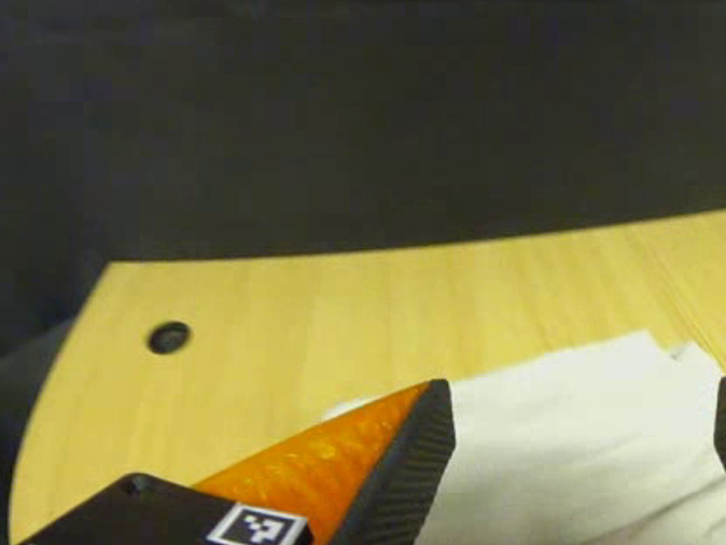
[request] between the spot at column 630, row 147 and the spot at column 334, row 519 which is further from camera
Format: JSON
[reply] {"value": "spot at column 630, row 147"}
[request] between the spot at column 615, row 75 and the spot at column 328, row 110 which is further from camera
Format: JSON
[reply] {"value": "spot at column 328, row 110"}
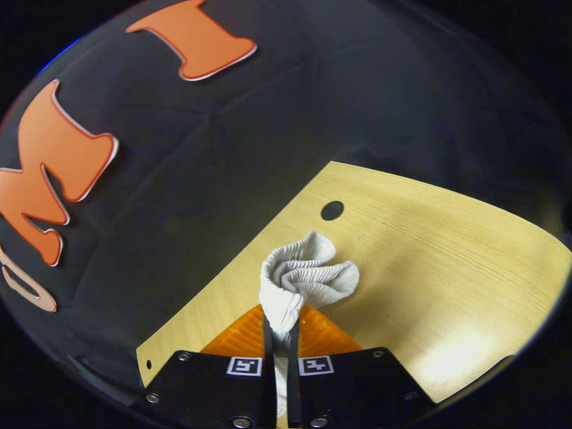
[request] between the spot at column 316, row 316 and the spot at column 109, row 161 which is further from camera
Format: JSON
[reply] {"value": "spot at column 109, row 161"}
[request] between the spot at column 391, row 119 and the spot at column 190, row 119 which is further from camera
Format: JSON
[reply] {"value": "spot at column 391, row 119"}
